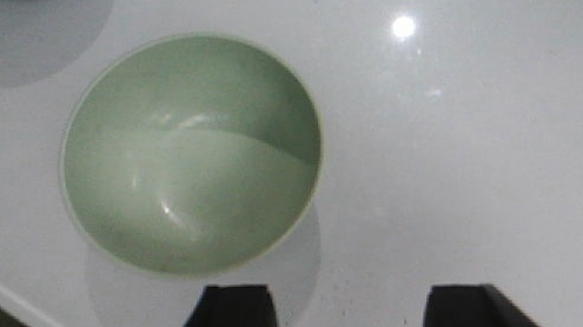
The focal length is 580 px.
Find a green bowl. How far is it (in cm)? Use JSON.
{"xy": [192, 148], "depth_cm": 34.4}
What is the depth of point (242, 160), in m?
0.34
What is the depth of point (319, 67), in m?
0.37
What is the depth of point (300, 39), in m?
0.38
